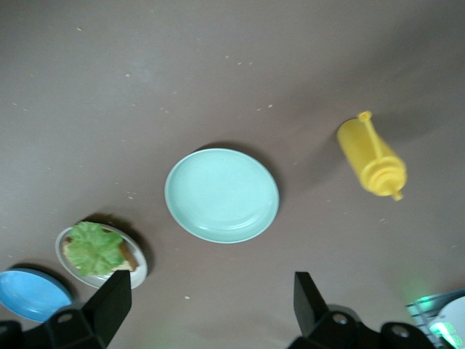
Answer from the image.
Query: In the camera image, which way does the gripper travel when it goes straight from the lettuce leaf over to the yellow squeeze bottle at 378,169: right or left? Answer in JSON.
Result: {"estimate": "right"}
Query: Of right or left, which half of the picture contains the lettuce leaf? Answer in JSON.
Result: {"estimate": "left"}
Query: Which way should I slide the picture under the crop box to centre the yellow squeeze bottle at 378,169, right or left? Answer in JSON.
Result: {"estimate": "left"}
